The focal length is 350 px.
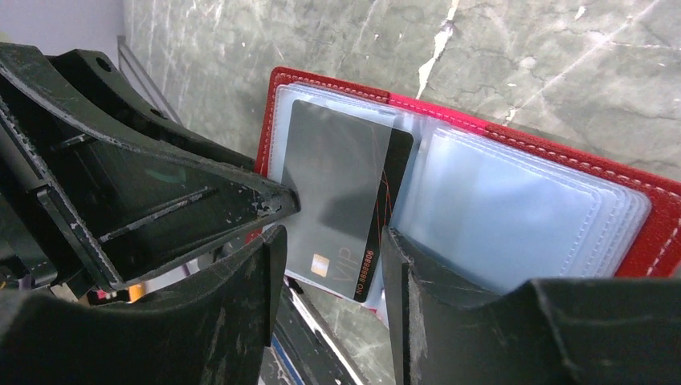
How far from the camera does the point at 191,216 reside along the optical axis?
0.501ft

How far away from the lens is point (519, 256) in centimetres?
10.9

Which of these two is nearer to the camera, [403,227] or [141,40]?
[403,227]

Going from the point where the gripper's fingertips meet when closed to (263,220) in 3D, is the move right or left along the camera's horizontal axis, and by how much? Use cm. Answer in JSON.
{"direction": "left", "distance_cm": 3.2}

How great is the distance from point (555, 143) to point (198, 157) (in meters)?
0.13

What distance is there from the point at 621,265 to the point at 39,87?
0.638 feet

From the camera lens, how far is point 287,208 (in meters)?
0.16

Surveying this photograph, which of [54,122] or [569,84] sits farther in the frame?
[54,122]

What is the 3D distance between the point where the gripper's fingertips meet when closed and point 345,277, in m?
0.03

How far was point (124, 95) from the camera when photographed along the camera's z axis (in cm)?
16.4

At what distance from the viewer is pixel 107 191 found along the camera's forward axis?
0.477ft

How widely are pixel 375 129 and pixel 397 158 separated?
0.048ft

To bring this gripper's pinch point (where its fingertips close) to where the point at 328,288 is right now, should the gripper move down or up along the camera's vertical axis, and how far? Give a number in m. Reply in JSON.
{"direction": "down", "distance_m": 0.029}

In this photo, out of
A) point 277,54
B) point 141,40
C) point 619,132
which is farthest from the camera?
point 141,40

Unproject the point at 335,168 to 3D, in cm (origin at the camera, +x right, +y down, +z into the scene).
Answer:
(-0.5, -1.0, 15.2)

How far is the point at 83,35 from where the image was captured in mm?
480

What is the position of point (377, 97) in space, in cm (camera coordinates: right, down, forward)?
(1.2, -3.7, 13.9)

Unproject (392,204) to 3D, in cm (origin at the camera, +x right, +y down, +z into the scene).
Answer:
(1.9, 0.5, 14.3)

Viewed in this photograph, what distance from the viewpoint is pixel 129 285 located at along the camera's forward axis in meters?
0.15

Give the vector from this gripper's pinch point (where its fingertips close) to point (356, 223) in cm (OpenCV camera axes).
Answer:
(1.0, -0.4, 0.5)

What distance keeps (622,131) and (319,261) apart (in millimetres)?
127

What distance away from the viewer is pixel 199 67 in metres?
0.30

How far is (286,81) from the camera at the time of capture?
0.16 metres

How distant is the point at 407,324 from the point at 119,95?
16.2 cm

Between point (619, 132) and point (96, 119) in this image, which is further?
point (96, 119)

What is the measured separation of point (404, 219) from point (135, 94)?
14.7 centimetres

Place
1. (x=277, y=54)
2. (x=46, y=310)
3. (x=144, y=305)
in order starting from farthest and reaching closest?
1. (x=277, y=54)
2. (x=144, y=305)
3. (x=46, y=310)
